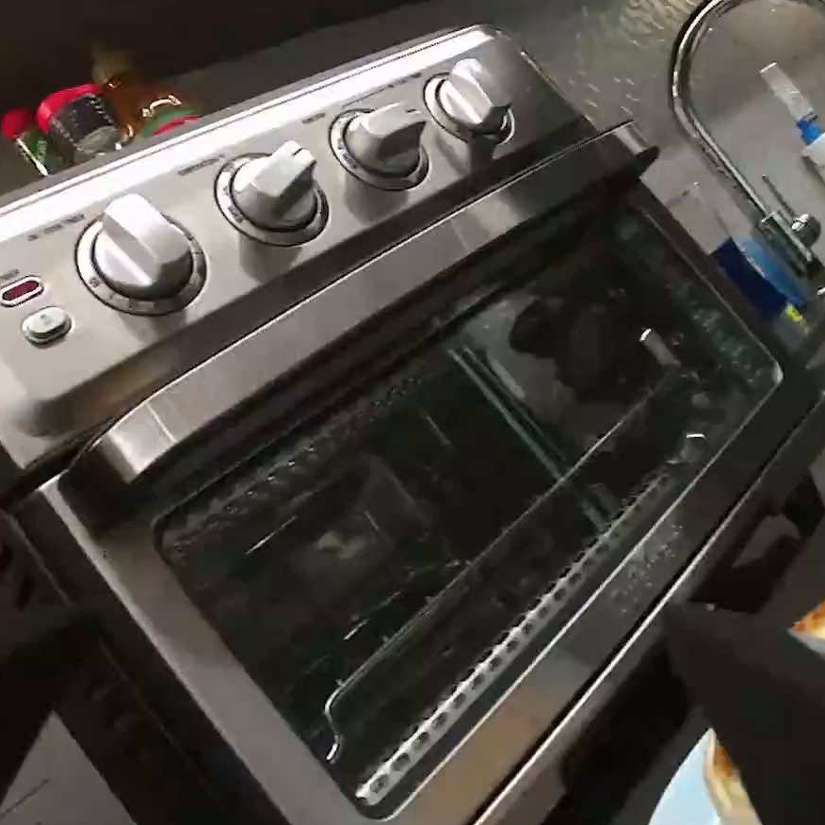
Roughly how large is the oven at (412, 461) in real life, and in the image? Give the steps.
Real span ≈ 30.0 cm
Edges: (117, 159), (625, 679)
Span in pixels = √((625 − 117)² + (679 − 159)²) = 727 px
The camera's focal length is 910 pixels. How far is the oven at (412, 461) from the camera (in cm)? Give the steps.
Distance = focal length × real span ÷ span in pixels = 910 × 30.0 ÷ 727 = 37.6 cm
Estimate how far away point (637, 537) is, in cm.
40.6
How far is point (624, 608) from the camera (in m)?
0.381
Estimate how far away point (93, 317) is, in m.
0.337
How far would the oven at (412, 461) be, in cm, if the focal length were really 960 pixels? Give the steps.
Distance = focal length × real span ÷ span in pixels = 960 × 30.0 ÷ 727 = 39.6 cm
